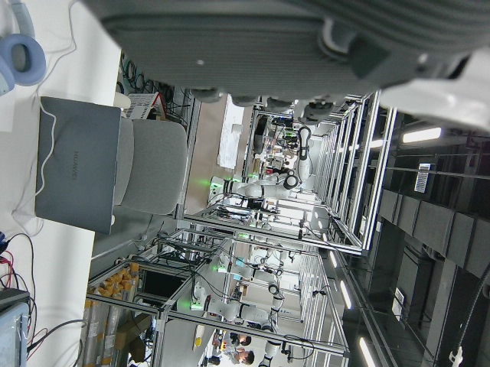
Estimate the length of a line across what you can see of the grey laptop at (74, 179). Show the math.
Real size ≈ 30.6 cm
Edge pixels: (71, 224), (81, 102)
Size in the image = sqrt((81 - 71)^2 + (224 - 102)^2) = 122 px
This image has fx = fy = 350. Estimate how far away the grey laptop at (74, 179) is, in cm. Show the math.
Depth = focal length * real size / size in the image = 350 * 30.6 / 122 = 87.8 cm
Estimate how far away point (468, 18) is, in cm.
7.0
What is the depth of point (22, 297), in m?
0.813
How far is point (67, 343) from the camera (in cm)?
105.7
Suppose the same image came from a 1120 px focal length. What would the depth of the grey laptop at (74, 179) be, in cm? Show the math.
Depth = focal length * real size / size in the image = 1120 * 30.6 / 122 = 280.9 cm
